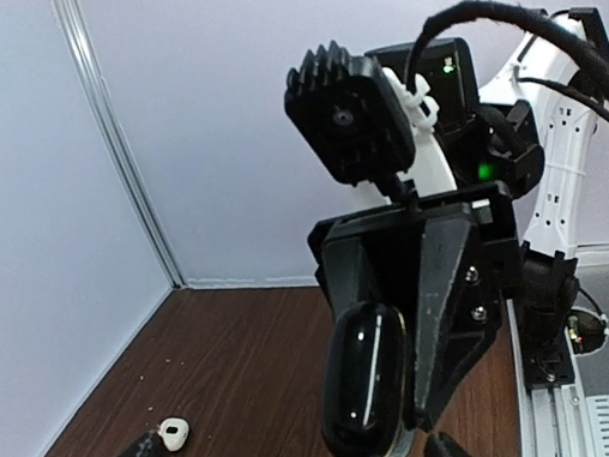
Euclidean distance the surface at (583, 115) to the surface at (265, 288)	64.3 centimetres
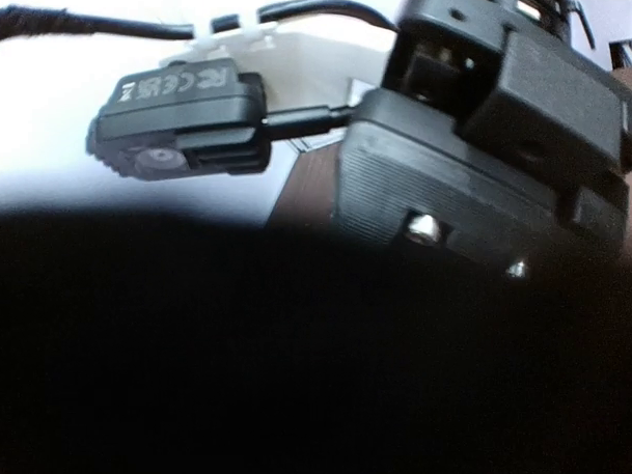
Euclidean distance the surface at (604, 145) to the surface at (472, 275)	3.5 centimetres
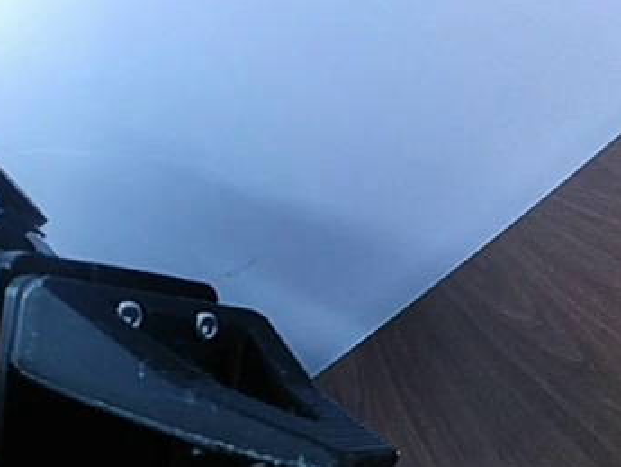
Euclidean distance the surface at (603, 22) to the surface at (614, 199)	26.6 centimetres
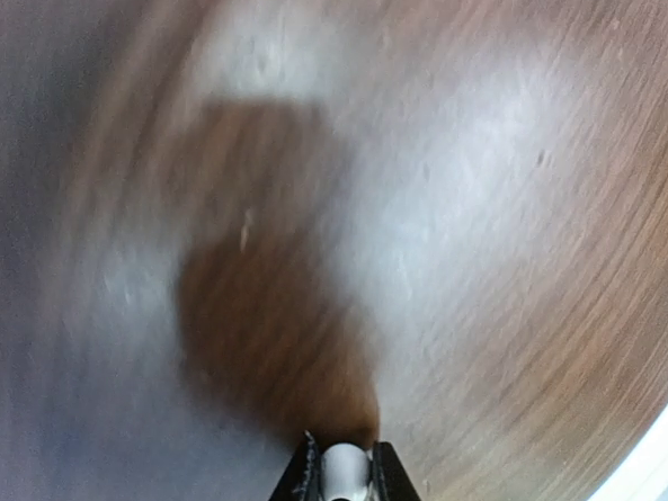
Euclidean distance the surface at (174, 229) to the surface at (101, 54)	3.9 centimetres
